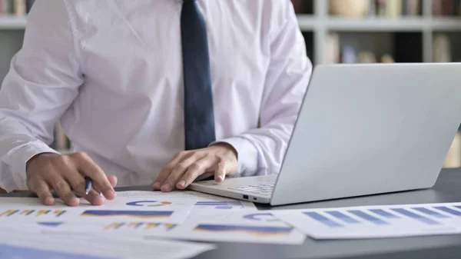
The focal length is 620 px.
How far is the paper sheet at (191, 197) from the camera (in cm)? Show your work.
Endpoints: (117, 192), (256, 210)
Real size ≈ 21.7 cm
Apparent size = √((256 − 117)² + (210 − 192)²) = 140 px
Depth = focal length × real size ÷ apparent size = 620 × 21.7 ÷ 140 = 96.1 cm
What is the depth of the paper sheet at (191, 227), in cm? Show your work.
Endpoints: (102, 227), (303, 234)
Real size ≈ 24.0 cm
Apparent size = √((303 − 102)² + (234 − 227)²) = 201 px
Depth = focal length × real size ÷ apparent size = 620 × 24.0 ÷ 201 = 74.0 cm
